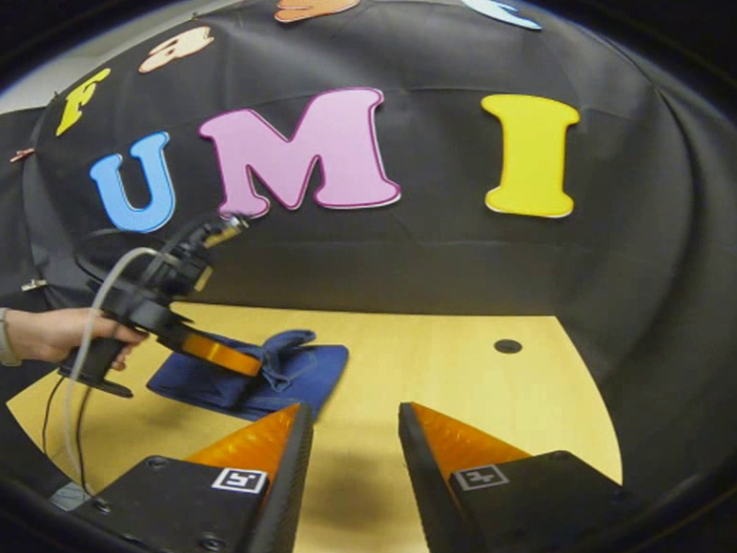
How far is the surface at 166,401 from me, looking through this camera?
The camera is 40.7cm from the surface at 166,401.
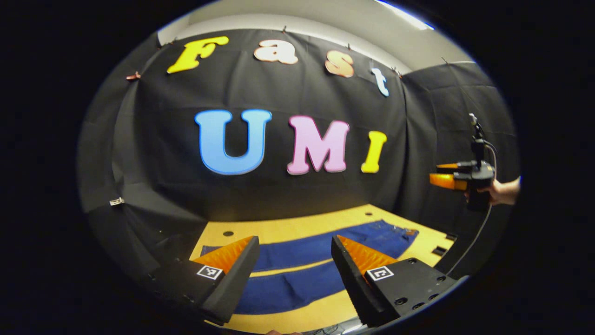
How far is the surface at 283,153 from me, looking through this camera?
The camera is 66.9cm from the surface at 283,153.
